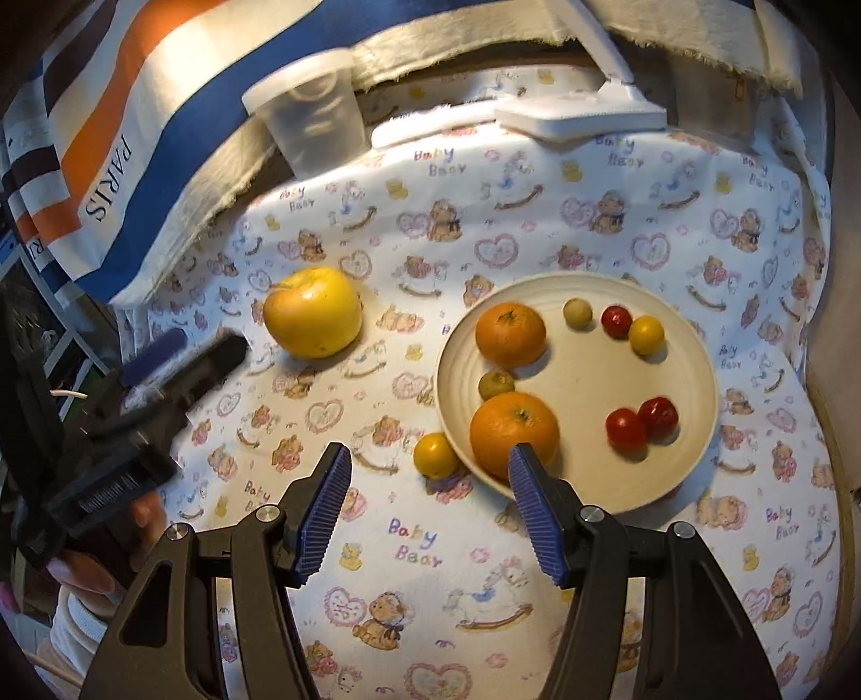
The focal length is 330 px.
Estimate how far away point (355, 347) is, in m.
0.303
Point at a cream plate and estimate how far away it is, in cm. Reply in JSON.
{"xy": [694, 372], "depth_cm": 17.4}
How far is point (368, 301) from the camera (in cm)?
32.2
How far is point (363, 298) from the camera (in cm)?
32.3
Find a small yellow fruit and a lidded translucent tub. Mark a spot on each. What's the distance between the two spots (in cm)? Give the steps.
Small yellow fruit: pixel (436, 455), depth ≈ 18.6 cm
Lidded translucent tub: pixel (315, 124), depth ≈ 20.9 cm
Difference in the image plane ≈ 26.9 cm
Depth difference = 20.9 - 18.6 = 2.3 cm
Straight-line distance = sqrt(difference in the image plane^2 + depth difference^2) = sqrt(26.9^2 + 2.3^2) = 27.0 cm
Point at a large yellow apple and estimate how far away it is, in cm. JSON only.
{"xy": [312, 311], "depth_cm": 25.7}
